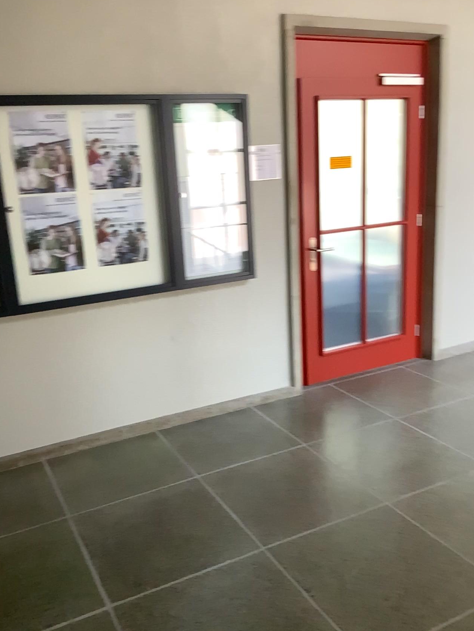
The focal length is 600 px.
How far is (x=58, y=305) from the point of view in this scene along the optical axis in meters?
3.35

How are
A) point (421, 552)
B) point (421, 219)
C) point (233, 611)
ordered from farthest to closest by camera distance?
1. point (421, 219)
2. point (421, 552)
3. point (233, 611)

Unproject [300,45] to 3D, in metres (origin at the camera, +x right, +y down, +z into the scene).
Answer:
(0.40, -1.72, 3.76)

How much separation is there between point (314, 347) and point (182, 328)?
1.06m

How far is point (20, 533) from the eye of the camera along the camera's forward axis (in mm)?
2744

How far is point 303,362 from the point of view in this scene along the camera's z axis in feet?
14.0

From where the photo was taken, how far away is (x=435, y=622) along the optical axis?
7.04 ft

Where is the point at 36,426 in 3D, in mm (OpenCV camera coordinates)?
(-1147, 636, 3433)

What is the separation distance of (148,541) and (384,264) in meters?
2.74

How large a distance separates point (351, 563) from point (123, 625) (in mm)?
917

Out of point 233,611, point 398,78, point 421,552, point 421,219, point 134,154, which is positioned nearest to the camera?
point 233,611

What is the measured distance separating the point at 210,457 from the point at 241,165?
5.80ft

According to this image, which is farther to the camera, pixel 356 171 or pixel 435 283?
pixel 435 283

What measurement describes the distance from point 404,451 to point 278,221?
1.62 meters

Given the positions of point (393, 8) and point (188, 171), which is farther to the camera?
point (393, 8)

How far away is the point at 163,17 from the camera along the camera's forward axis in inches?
129

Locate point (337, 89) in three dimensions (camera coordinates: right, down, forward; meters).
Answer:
(0.67, -1.50, 3.96)

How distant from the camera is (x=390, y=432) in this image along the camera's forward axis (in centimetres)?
359

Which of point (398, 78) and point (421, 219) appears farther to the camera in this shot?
point (421, 219)

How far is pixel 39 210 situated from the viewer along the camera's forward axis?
3.19 m

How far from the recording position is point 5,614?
2.26 meters

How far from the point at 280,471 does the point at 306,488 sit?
0.21 m

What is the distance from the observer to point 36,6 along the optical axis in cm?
297
